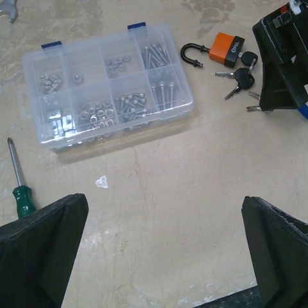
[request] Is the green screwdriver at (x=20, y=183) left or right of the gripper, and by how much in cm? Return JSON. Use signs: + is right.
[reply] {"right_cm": -19.6}
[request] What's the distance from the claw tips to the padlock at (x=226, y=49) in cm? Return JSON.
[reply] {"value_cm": 32.2}
